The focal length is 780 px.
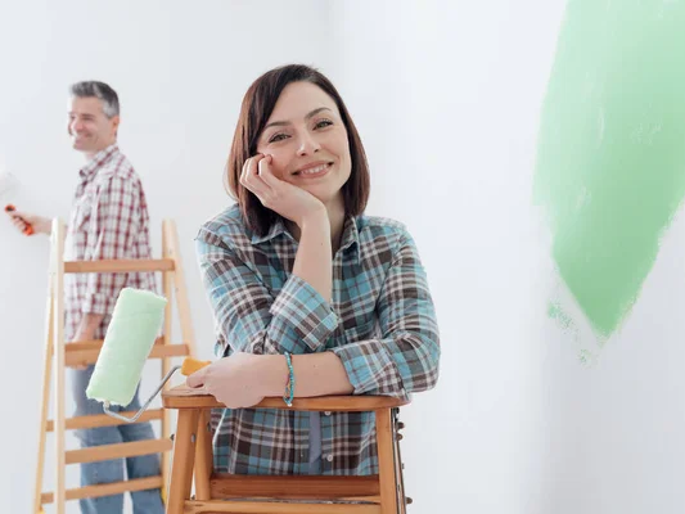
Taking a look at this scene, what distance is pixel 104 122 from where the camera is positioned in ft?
7.98

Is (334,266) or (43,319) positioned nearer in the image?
(334,266)

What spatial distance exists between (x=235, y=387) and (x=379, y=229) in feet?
1.30

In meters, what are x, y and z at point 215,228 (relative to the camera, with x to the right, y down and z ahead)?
(-0.21, -0.05, 1.26)

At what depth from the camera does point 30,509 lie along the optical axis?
9.13 ft

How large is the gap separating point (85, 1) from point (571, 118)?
2.17 metres

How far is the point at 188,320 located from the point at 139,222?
35cm

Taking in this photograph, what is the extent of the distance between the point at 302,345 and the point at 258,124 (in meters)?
0.38

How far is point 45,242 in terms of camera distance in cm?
277

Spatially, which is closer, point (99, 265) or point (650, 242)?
point (650, 242)

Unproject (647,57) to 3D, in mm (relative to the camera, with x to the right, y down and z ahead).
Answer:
(394, -259, 1015)

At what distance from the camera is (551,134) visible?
4.13ft

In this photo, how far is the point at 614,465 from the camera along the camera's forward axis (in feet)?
3.61

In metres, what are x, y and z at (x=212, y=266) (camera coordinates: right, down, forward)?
(-0.20, 0.02, 1.22)

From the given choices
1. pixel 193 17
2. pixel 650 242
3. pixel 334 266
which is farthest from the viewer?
pixel 193 17

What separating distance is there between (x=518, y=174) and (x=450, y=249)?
383 millimetres

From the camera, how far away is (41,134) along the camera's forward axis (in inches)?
109

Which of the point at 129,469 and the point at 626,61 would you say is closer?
the point at 626,61

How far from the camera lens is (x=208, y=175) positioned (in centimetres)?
292

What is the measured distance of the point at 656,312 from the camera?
1000 millimetres

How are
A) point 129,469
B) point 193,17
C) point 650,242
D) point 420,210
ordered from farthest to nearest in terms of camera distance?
point 193,17
point 129,469
point 420,210
point 650,242

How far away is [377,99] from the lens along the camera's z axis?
2.29 metres

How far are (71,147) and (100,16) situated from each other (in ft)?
1.60
